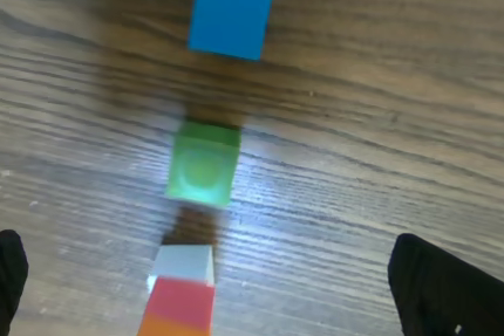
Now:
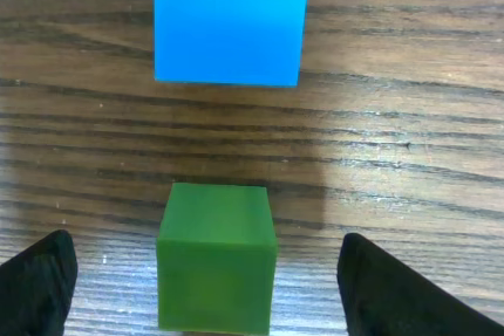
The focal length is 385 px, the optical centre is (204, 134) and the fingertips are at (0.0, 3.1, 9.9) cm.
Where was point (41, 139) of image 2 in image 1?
[111, 82]
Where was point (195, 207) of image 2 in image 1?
[196, 130]
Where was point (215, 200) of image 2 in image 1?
[208, 130]
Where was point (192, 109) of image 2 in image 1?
[203, 76]
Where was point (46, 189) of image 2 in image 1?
[107, 115]
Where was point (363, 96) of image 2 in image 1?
[303, 82]
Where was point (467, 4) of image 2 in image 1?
[363, 37]
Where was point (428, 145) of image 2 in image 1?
[339, 117]
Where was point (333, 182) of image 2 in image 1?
[281, 134]
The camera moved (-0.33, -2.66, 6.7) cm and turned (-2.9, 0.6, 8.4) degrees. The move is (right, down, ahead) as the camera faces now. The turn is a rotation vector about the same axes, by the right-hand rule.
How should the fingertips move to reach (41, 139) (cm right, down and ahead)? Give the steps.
Same point in image 1: (111, 82)
Lens distortion: small
Without the rotation = (111, 82) rotated by (2.9, -0.6, -8.4) degrees = (98, 77)
Disparity in y = 77 - 139 = -62 px
Pixels from centre = 77 - 134 = -57 px
Depth = (focal length * move down - pixels from centre * move ahead) / disparity = (385 * (-2.66) - (-57) * 6.7) / (-62) = (-1024.1 - (-381.9)) / (-62) = -642.2 / (-62) = 10.4 cm
Right of the camera = (x - centre x) * depth / focal length = (41 - 204) * 10.4 / 385 = -4.4 cm
Down from the camera = (y - centre y) * depth / focal length = (139 - 134) * 10.4 / 385 = 0.1 cm
Offset = (right, down, depth) - fingertips = (-4.4, 0.1, 10.4) - (0.0, 3.1, 9.9) = (-4.4, -3.0, 0.5) cm
Would closing now pinch that exact spot? no
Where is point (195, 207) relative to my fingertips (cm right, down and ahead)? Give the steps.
Same point in image 1: (196, 130)
Lens distortion: small
Without the rotation = (196, 130) rotated by (2.9, -0.6, -8.4) degrees = (190, 112)
Disparity in y = 112 - 207 = -95 px
Pixels from centre = 112 - 134 = -22 px
Depth = (focal length * move down - pixels from centre * move ahead) / disparity = (385 * (-2.66) - (-22) * 6.7) / (-95) = (-1024.1 - (-147.4)) / (-95) = -876.7 / (-95) = 9.2 cm
Right of the camera = (x - centre x) * depth / focal length = (195 - 204) * 9.2 / 385 = -0.2 cm
Down from the camera = (y - centre y) * depth / focal length = (207 - 134) * 9.2 / 385 = 1.7 cm
Offset = (right, down, depth) - fingertips = (-0.2, 1.7, 9.2) - (0.0, 3.1, 9.9) = (-0.2, -1.4, -0.7) cm
Would closing now pinch that exact spot? maybe
